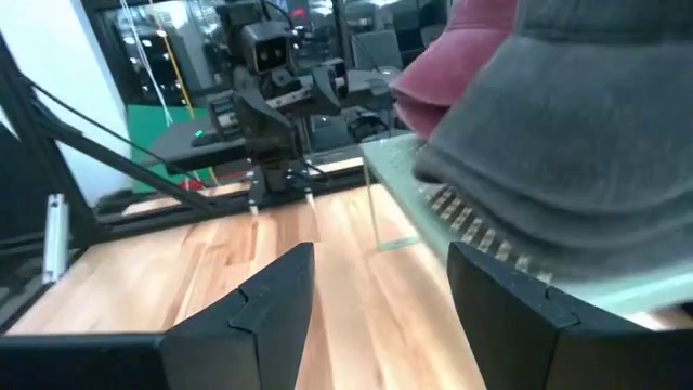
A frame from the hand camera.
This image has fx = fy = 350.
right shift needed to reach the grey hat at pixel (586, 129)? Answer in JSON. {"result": true}
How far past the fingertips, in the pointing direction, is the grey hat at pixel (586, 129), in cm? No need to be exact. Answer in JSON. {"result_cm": 7}
